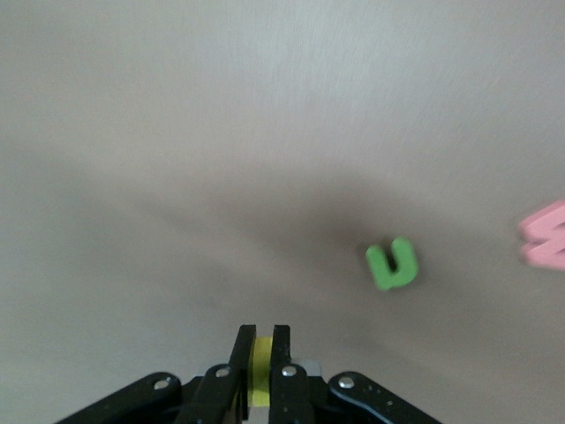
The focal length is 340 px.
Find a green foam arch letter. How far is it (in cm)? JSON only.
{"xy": [387, 278], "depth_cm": 18.8}
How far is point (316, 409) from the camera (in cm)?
10.6
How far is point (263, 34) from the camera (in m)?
0.17
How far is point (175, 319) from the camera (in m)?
0.22
